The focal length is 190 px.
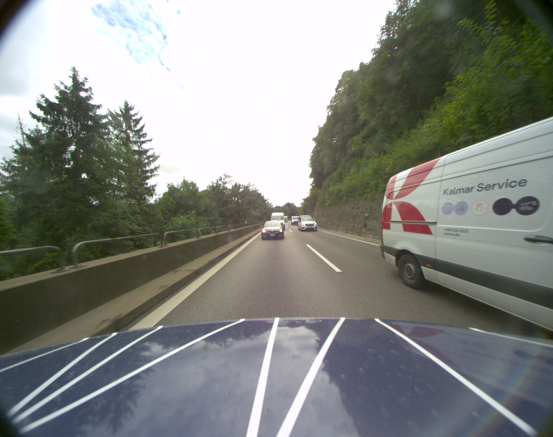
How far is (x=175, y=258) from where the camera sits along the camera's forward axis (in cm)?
575

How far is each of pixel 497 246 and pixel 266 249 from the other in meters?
9.33

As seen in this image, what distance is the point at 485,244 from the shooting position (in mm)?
2539

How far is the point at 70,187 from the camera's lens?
10.6 metres

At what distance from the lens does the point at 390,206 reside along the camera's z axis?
472 cm

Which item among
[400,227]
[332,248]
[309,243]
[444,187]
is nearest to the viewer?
[444,187]

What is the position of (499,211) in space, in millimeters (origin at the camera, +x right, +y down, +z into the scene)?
(2739, -106, 2395)

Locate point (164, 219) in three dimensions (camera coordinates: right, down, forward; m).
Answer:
(-10.84, -0.12, 18.66)

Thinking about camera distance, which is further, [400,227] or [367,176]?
[367,176]

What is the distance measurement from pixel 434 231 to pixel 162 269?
6.09m

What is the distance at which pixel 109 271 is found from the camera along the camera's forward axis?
3576mm

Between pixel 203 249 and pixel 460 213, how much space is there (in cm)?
784

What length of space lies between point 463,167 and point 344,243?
9.23m

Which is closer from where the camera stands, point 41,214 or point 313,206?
point 41,214

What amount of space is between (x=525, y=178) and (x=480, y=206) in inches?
28.1

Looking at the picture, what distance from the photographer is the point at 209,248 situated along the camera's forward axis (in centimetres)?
861

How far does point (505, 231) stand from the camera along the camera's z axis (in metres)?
2.29

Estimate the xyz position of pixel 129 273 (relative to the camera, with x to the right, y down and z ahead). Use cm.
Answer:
(-304, 109, 400)

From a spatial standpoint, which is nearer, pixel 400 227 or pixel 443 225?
pixel 443 225

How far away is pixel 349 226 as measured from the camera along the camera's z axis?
17.4 m

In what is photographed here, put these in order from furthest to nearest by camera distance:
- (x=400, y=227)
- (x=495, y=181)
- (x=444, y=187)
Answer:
1. (x=400, y=227)
2. (x=444, y=187)
3. (x=495, y=181)

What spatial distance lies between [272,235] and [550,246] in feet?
42.5

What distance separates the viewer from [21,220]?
9.89 metres
